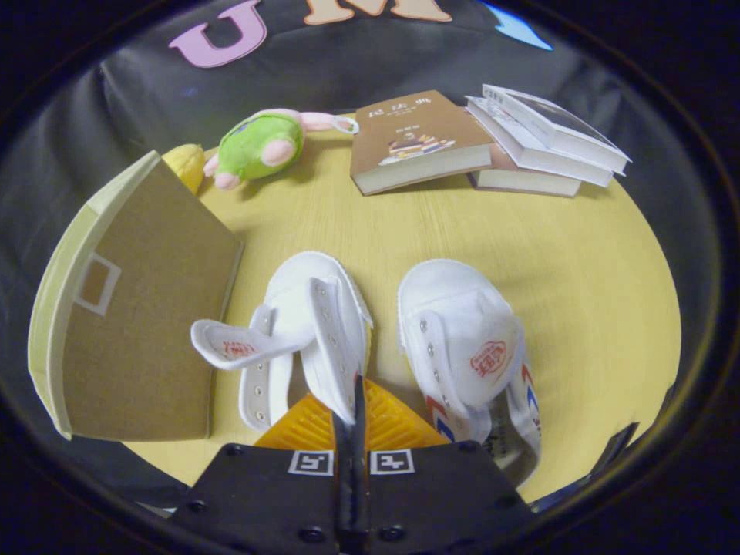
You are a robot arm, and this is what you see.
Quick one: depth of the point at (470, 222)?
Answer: 10.1 inches
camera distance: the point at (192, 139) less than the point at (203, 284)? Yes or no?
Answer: No
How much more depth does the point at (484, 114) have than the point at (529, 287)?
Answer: 2.7 inches
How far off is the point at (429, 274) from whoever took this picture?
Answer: 7.4 inches
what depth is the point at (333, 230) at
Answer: 10.7 inches
